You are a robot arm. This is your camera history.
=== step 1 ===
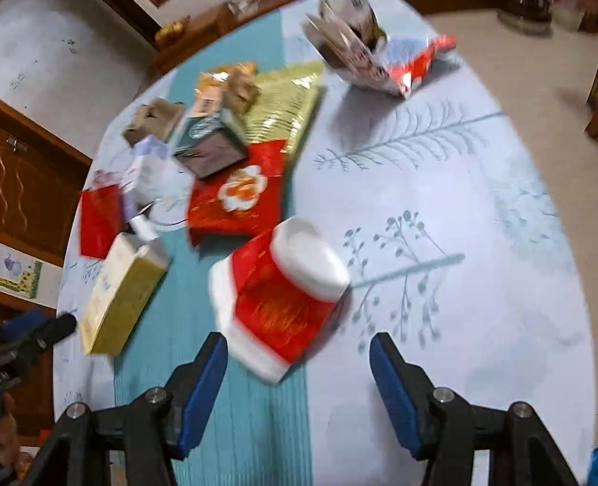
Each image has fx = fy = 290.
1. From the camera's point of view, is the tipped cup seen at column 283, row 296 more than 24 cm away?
No
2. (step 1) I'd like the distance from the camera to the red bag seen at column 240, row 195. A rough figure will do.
20 cm
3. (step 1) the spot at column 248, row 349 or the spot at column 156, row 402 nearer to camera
The spot at column 156, row 402
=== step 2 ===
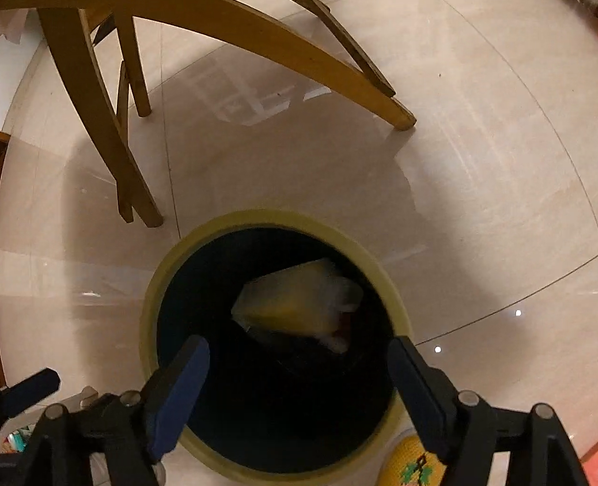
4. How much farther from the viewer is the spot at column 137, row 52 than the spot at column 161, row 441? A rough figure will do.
38 cm
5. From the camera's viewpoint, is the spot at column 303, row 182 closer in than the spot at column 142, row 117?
Yes
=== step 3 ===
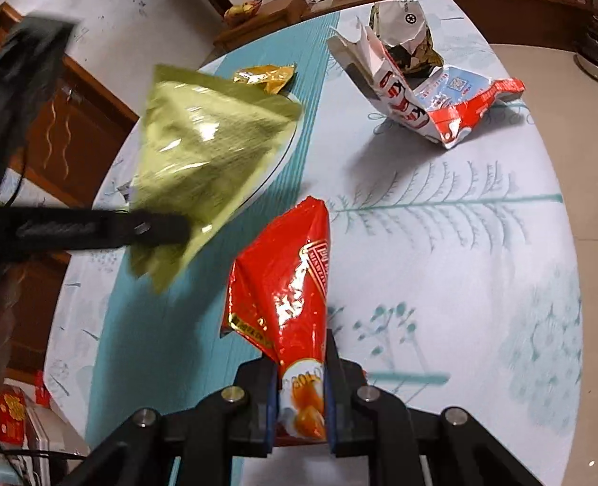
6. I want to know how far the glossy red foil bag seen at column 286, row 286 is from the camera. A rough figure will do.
9 cm
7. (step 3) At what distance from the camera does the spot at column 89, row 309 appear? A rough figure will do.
29 cm
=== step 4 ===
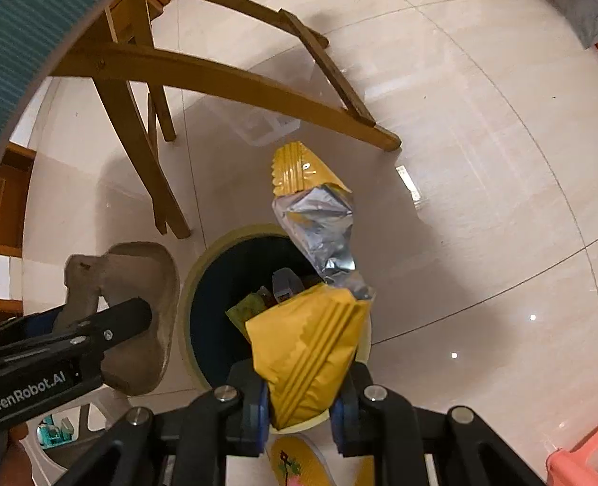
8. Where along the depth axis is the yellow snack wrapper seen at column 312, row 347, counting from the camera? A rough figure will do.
7 cm
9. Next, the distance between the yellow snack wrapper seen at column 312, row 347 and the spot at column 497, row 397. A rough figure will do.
52 cm
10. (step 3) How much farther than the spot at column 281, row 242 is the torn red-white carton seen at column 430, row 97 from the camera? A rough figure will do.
9 cm
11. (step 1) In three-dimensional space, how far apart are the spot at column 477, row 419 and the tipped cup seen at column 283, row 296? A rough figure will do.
11 cm
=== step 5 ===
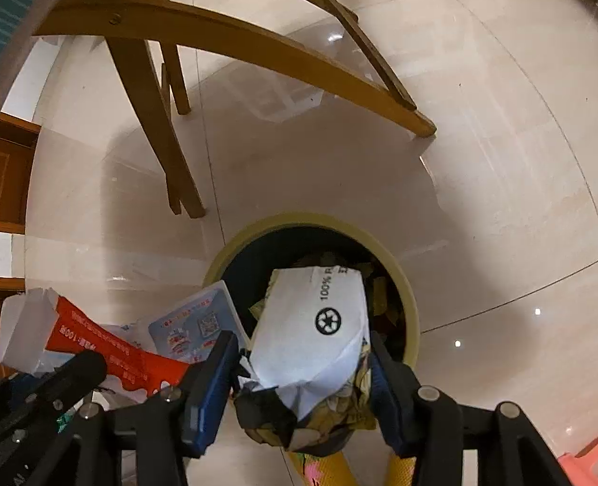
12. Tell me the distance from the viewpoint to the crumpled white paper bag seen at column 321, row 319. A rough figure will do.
8 cm
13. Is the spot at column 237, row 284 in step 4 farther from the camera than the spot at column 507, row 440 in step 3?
Yes
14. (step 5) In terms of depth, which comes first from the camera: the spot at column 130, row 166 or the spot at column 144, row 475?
The spot at column 144, row 475
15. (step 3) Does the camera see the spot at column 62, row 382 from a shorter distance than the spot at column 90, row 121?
Yes
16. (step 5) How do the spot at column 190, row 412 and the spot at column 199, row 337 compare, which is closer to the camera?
The spot at column 190, row 412
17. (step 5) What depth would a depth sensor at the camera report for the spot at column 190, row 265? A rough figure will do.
62 cm
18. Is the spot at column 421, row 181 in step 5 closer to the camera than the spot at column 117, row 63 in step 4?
No
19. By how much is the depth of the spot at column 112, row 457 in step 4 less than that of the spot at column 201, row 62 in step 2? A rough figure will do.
55 cm
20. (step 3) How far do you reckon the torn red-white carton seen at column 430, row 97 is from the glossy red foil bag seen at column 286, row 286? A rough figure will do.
19 cm
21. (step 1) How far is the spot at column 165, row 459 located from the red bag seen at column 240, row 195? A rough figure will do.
17 cm
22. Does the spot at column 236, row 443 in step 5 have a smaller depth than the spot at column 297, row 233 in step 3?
No
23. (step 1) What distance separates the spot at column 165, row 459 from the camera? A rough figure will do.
5 cm
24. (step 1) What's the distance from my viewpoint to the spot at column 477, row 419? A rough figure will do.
6 cm
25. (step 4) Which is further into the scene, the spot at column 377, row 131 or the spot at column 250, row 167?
The spot at column 250, row 167
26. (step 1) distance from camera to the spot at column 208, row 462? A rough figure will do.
17 cm
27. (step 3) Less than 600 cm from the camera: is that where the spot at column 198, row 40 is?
Yes
